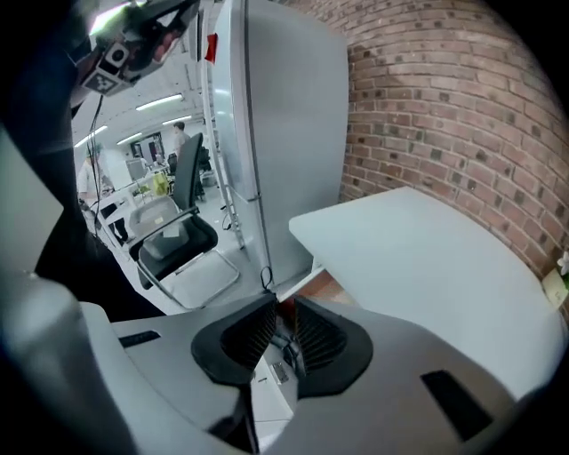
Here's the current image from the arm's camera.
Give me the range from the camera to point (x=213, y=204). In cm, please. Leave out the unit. 188.0
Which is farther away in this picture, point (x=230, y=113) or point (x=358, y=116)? point (x=358, y=116)
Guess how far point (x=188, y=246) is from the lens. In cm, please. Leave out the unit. 55.5
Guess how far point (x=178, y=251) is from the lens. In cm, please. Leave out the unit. 52.7
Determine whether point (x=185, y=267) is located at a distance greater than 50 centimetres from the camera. yes
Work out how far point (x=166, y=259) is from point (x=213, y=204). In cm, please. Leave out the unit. 156.3
